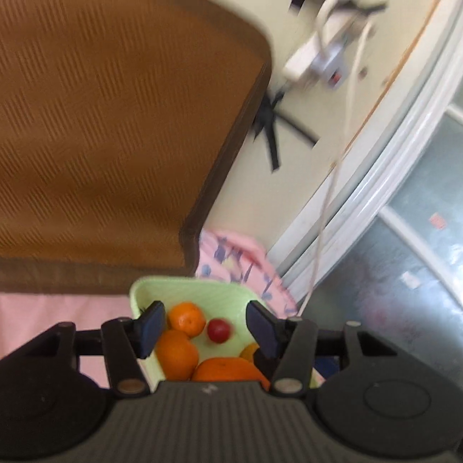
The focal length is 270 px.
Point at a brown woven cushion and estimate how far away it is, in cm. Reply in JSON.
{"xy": [85, 130], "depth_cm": 21.9}
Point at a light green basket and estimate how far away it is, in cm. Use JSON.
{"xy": [217, 299], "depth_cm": 30.7}
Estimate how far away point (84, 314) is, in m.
0.230
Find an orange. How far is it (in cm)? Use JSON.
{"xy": [186, 317], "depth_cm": 25.4}
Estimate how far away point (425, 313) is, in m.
0.340
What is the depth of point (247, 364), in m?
0.196
